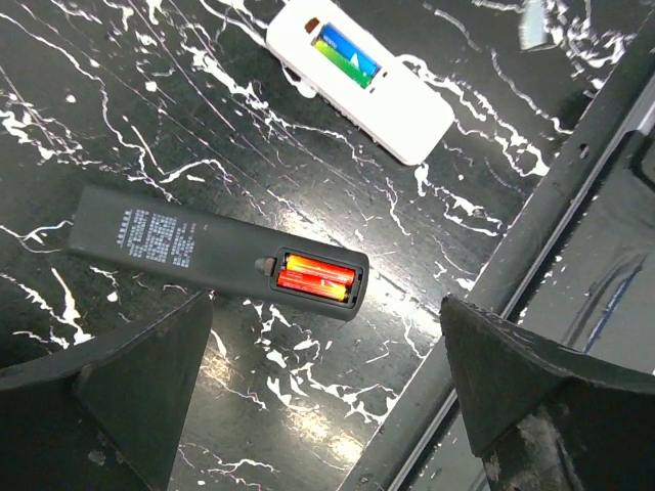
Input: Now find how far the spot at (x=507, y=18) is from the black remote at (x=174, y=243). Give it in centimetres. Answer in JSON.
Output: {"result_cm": 28.8}
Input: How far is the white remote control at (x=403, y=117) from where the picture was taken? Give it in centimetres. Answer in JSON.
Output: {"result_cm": 26.2}
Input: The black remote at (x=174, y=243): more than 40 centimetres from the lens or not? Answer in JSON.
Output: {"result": false}
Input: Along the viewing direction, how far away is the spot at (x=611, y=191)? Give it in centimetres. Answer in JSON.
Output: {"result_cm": 30.7}
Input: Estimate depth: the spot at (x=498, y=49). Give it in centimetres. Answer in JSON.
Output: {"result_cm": 29.4}
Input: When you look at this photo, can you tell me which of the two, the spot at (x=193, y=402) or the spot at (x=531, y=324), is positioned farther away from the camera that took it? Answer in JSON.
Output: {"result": "spot at (x=531, y=324)"}
